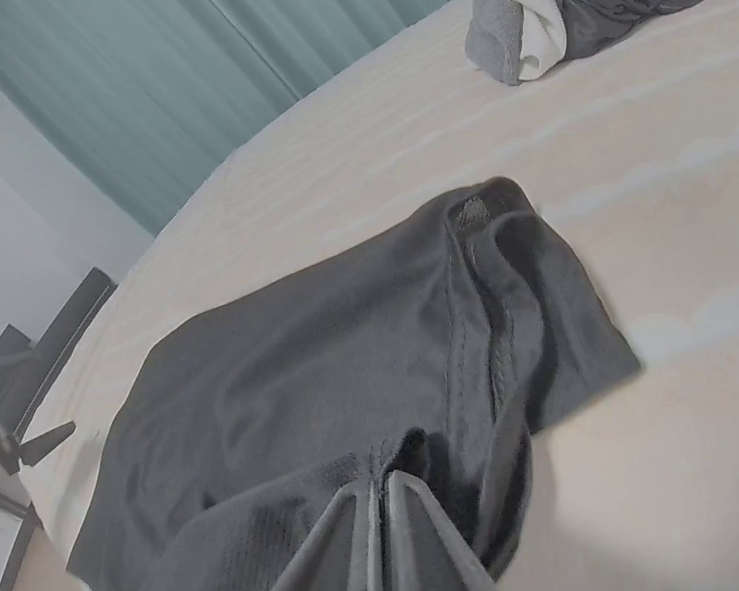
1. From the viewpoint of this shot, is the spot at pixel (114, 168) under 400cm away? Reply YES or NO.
YES.
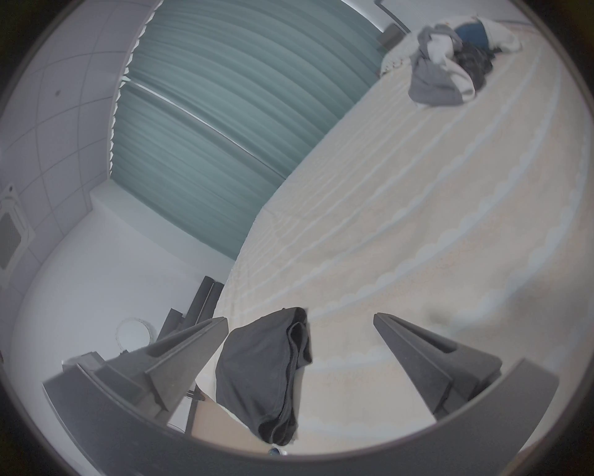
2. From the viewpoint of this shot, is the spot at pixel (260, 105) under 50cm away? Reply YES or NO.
NO.
